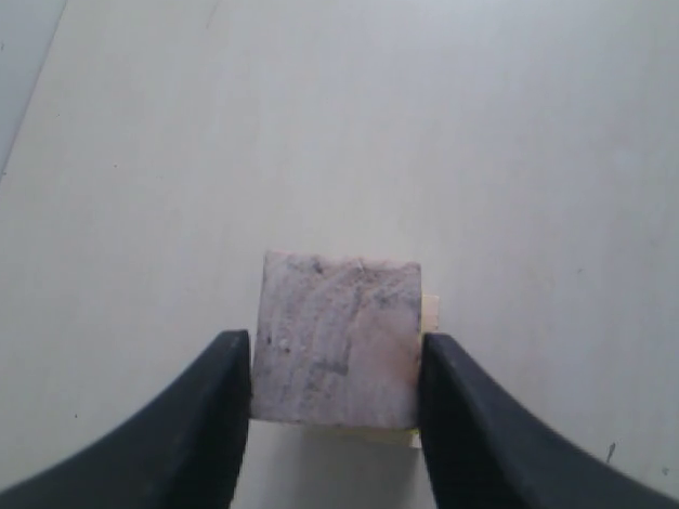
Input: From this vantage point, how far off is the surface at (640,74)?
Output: Looks like 396 mm.
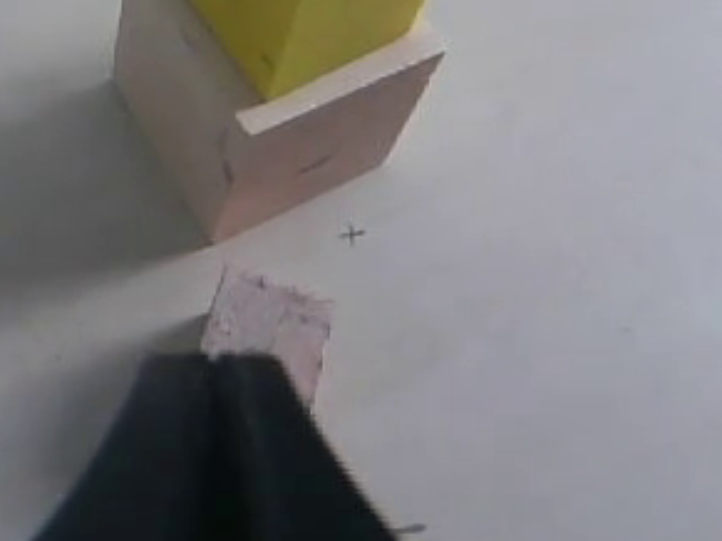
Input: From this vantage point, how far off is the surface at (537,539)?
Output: Looks like 429 mm.
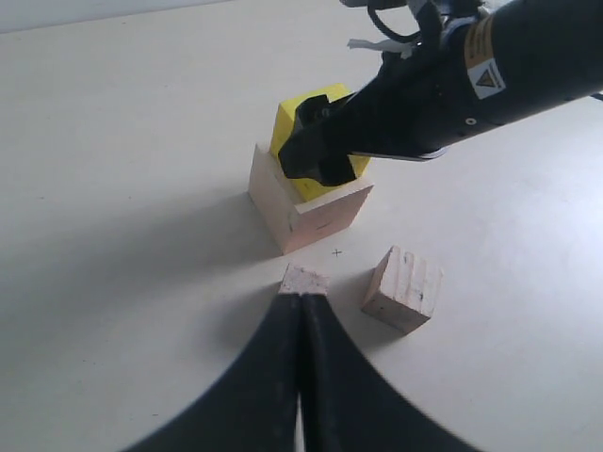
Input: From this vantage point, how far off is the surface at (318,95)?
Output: Looks like 340 mm.
